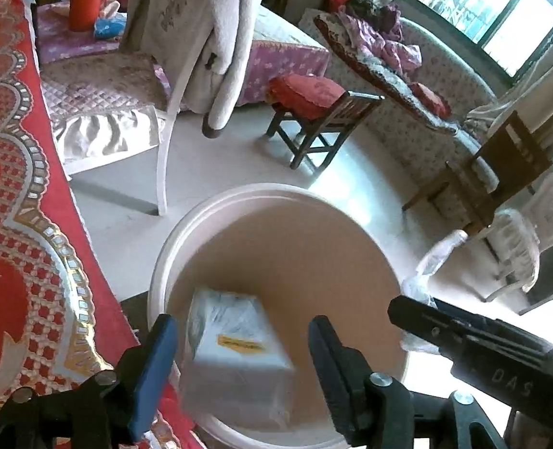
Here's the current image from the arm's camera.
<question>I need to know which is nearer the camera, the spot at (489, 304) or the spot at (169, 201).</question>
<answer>spot at (169, 201)</answer>
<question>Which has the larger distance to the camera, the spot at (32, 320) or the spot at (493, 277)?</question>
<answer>spot at (493, 277)</answer>
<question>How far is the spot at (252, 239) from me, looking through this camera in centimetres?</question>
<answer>36.7</answer>
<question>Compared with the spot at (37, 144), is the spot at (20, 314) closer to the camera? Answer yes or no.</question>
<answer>Yes</answer>
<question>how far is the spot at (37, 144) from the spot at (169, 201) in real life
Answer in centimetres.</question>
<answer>91.4</answer>
